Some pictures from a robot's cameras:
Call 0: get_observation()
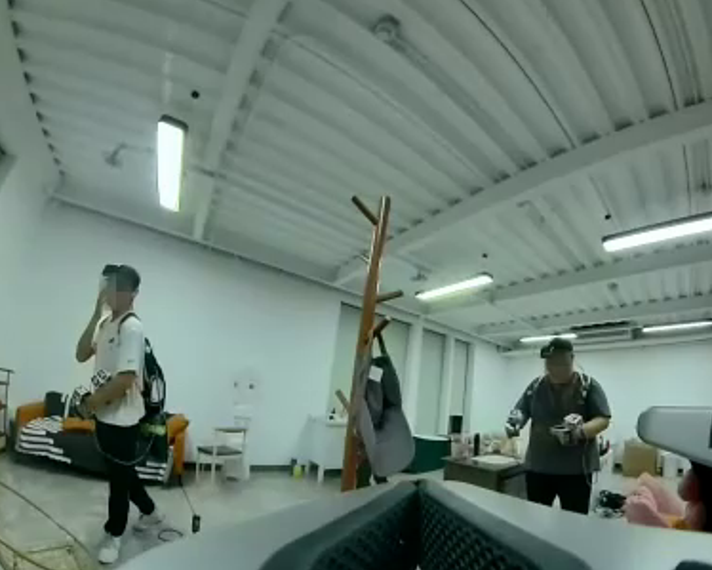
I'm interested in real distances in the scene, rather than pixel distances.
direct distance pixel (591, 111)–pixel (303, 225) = 3.69 meters
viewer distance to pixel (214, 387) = 4.40 meters
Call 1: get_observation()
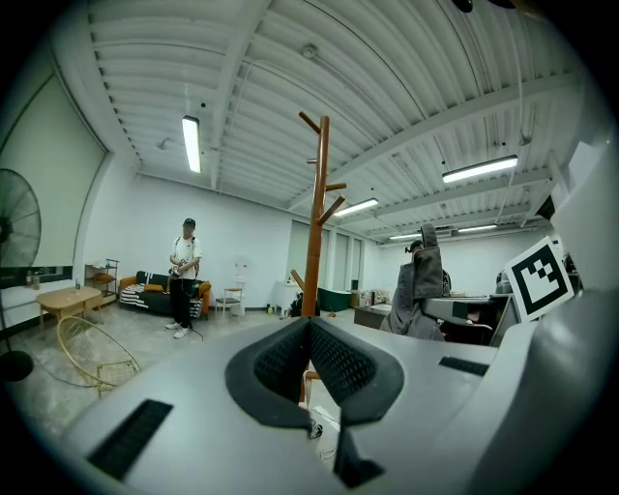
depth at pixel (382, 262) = 6.57 meters
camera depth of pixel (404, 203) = 3.99 meters
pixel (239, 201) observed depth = 4.33 meters
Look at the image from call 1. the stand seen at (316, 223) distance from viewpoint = 0.44 meters
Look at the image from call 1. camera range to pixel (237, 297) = 3.74 meters
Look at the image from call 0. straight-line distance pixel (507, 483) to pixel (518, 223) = 3.04 meters
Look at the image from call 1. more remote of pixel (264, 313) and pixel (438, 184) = pixel (264, 313)
